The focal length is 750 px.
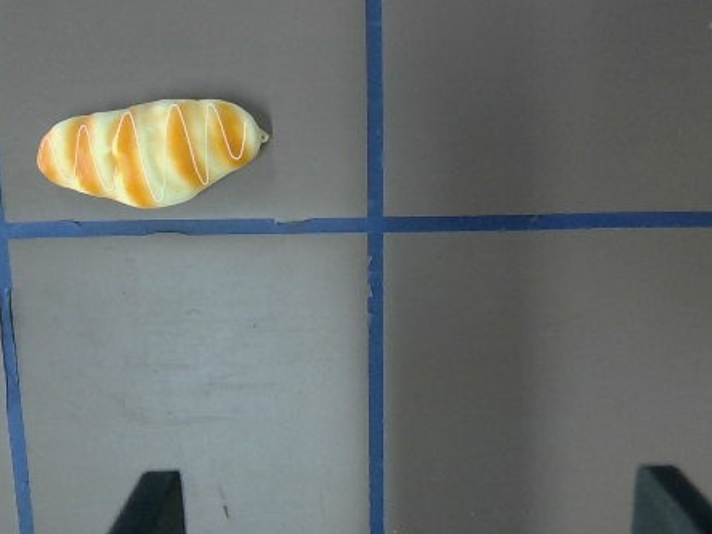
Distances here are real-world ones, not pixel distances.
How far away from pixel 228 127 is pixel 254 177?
41mm

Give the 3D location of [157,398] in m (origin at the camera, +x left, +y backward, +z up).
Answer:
(0.131, -0.494, -0.087)

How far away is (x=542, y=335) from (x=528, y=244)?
0.061 metres

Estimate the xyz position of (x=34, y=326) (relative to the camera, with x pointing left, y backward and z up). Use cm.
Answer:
(21.0, -48.8, -3.9)

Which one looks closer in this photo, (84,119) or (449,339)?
(84,119)

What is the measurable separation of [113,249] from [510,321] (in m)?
0.259

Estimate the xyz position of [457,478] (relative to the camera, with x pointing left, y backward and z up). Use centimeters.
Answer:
(-6.9, -50.1, -14.3)

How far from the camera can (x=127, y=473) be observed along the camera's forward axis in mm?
502

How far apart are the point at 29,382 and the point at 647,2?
0.457m

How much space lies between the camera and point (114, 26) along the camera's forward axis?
0.460m

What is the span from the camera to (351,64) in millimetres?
463

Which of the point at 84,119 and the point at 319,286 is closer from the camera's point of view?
the point at 84,119

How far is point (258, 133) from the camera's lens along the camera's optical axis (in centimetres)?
45.4

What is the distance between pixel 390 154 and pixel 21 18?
238 millimetres

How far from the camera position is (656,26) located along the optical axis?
0.458 m

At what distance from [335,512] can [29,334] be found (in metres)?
0.235

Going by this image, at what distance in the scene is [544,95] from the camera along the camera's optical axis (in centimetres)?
46.4

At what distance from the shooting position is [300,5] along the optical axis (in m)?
0.458

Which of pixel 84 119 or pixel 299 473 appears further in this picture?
pixel 299 473

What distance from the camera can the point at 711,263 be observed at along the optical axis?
0.478 meters

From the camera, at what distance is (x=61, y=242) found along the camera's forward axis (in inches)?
18.88
